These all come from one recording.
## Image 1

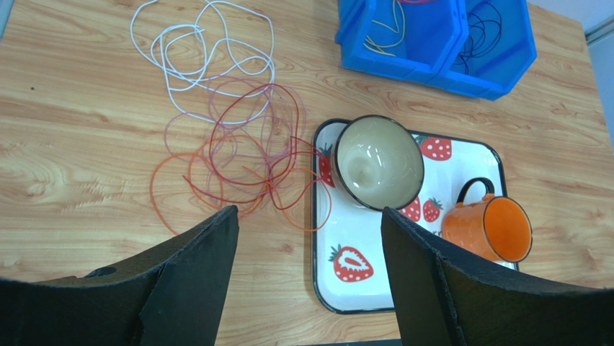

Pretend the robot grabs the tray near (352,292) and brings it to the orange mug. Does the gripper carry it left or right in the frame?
Right
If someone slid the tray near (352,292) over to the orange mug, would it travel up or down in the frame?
Up
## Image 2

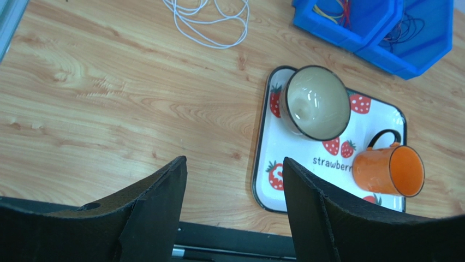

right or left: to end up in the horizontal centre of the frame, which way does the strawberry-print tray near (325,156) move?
Left
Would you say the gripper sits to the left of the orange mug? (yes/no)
Yes
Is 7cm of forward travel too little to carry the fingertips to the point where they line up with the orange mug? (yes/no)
Yes
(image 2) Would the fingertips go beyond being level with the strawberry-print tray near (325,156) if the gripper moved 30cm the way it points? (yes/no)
Yes
